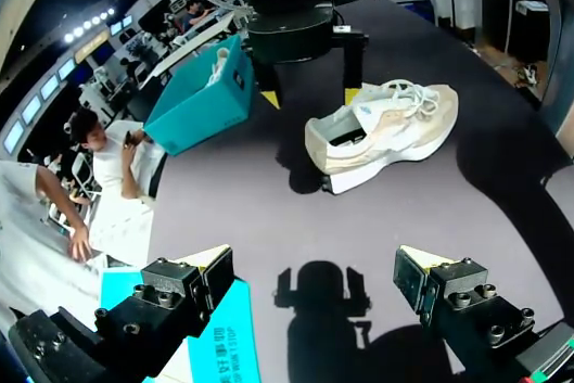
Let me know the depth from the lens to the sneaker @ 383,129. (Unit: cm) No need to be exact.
Roughly 30 cm
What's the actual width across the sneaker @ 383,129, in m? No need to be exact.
Roughly 0.14 m
